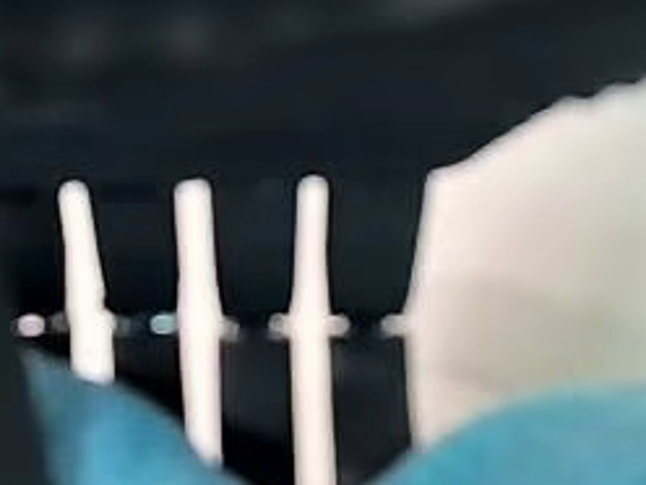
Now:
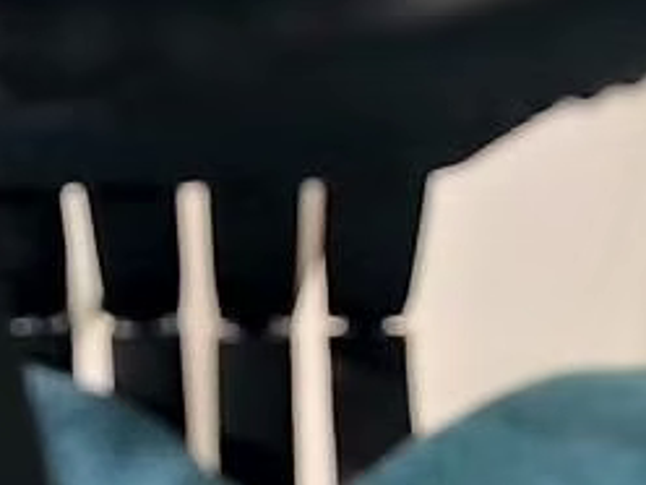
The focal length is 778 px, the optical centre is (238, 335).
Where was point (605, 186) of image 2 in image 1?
hidden
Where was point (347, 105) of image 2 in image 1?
on the gripper
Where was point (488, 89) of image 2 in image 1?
on the gripper
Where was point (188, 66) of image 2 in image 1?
on the gripper
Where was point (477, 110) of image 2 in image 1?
on the gripper
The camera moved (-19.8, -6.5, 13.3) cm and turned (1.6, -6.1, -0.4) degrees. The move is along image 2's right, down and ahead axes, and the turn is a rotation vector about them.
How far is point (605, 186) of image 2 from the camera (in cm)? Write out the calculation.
Same point in image 1: hidden, so can't triangulate
Depth ~ 41.9 cm
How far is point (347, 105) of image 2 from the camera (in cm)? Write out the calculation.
Same point in image 1: it moves with the camera, so can't triangulate
Depth ~ 6.8 cm
